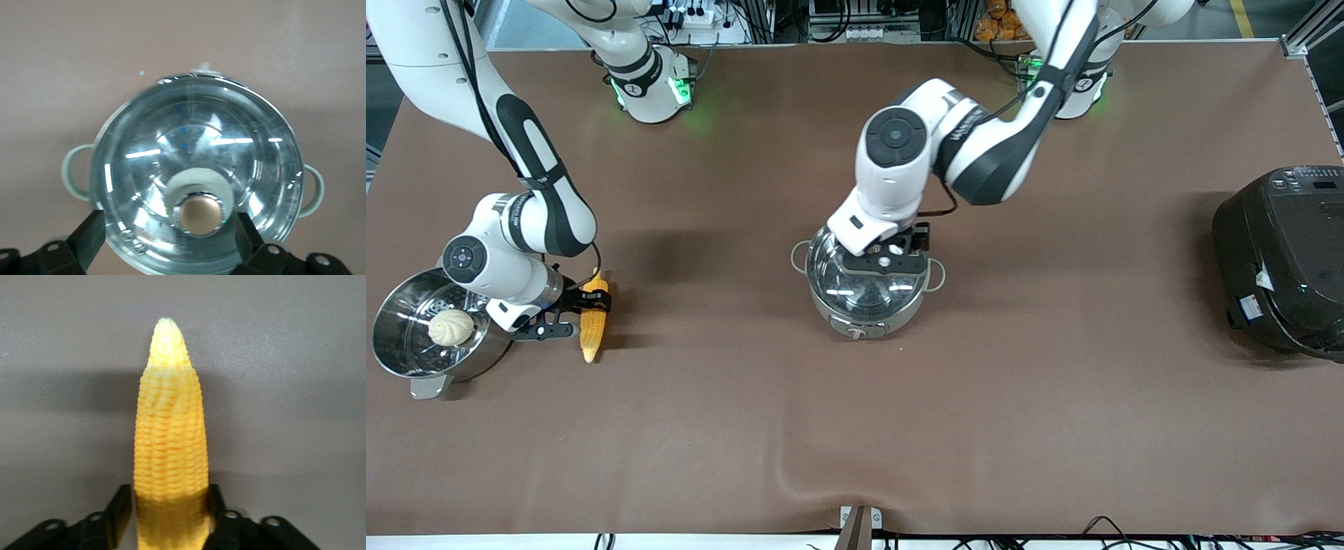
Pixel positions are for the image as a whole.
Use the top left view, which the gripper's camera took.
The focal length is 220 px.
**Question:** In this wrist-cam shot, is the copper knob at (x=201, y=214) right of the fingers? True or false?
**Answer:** true

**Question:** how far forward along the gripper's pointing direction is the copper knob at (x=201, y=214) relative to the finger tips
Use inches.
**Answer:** 1.0 in

